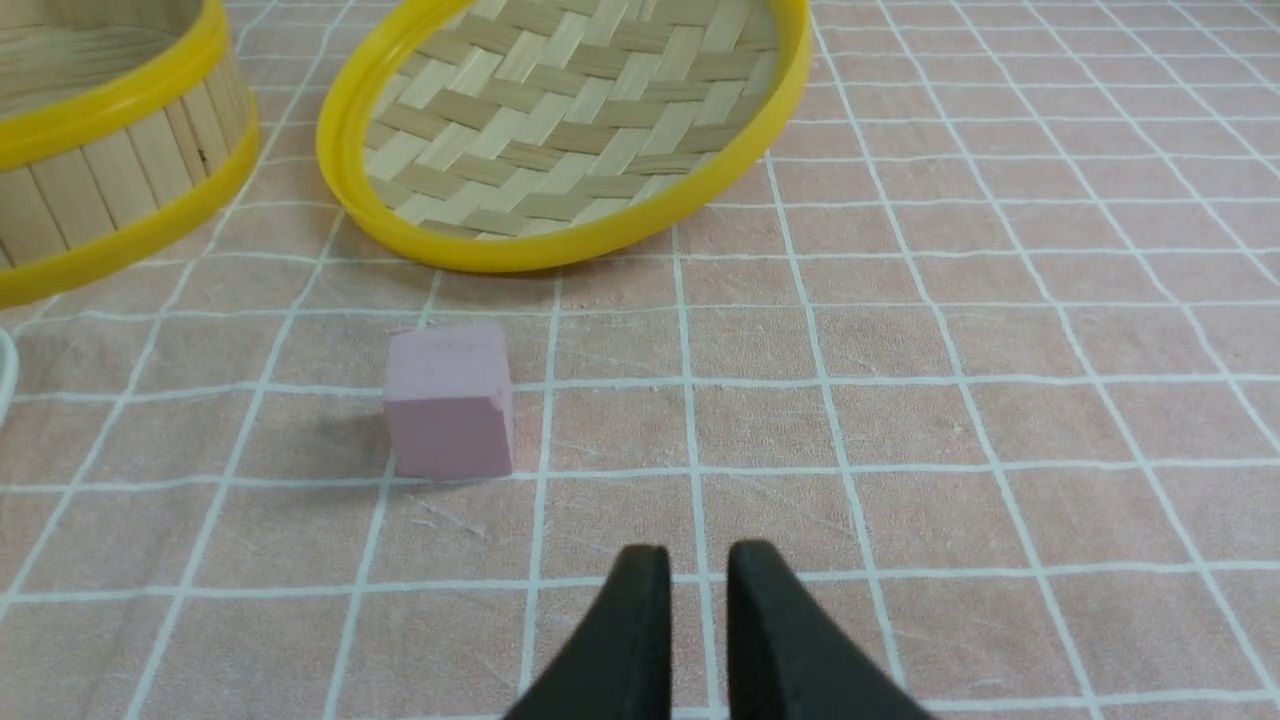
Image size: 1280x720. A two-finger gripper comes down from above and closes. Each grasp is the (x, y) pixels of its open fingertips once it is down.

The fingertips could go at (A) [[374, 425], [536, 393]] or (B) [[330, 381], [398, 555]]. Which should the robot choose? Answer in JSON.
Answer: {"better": "A", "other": "slips"}

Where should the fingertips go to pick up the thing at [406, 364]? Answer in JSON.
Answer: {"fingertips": [[368, 427], [548, 418]]}

